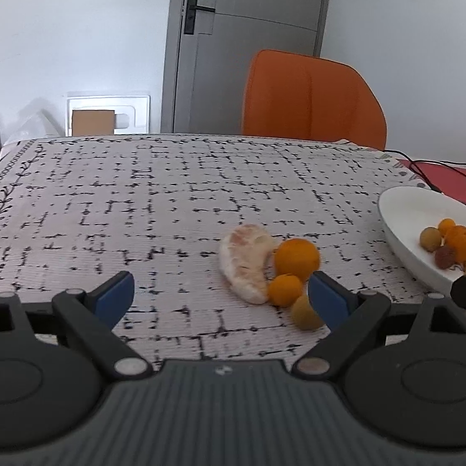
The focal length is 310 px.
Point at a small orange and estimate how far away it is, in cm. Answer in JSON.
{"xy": [285, 289], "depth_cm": 21.5}
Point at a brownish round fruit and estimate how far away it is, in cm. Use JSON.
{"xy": [431, 238], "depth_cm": 28.6}
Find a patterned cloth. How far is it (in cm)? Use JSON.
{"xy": [71, 211], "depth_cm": 28.8}
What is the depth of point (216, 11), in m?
1.43
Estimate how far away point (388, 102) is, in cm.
115.3
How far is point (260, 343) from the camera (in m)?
0.19
